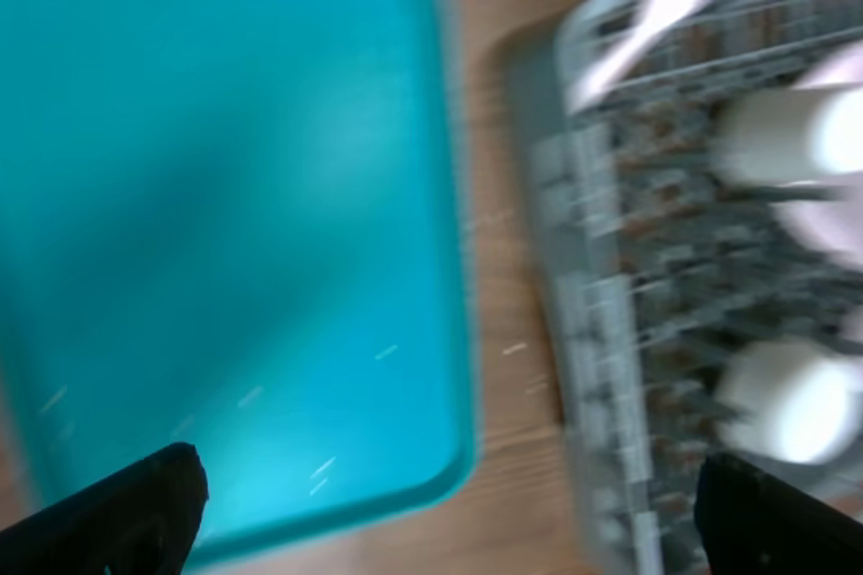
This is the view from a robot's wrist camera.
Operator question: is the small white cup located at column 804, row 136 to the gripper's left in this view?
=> nope
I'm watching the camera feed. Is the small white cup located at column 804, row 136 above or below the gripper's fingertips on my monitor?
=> above
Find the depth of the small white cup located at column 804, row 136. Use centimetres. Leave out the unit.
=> 34.9
